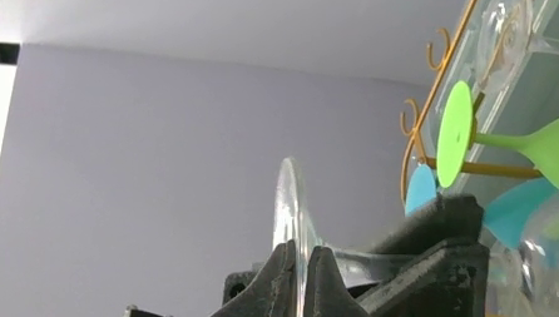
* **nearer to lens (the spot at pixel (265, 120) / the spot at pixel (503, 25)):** the spot at pixel (503, 25)
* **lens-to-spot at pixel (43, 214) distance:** 934 millimetres
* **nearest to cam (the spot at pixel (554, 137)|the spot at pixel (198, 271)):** the spot at pixel (554, 137)
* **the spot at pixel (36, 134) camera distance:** 976 millimetres
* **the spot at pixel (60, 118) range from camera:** 989 millimetres
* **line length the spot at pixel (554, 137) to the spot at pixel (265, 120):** 703 millimetres
